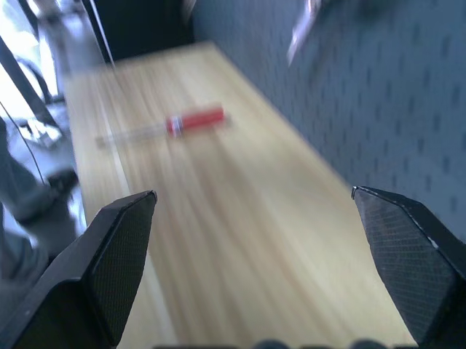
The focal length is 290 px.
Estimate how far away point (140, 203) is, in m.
0.091
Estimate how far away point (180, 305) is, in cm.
25.6
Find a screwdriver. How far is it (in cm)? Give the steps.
Pixel: (178, 123)
Edge pixels: (121, 141), (224, 112)
Span in the image = √((224 - 121)² + (141 - 112)²) = 107 px
Actual span ≈ 15.2 cm
Distance = focal length · actual span / span in the image = 290 · 15.2 / 107 = 41.2 cm
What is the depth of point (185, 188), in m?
0.343
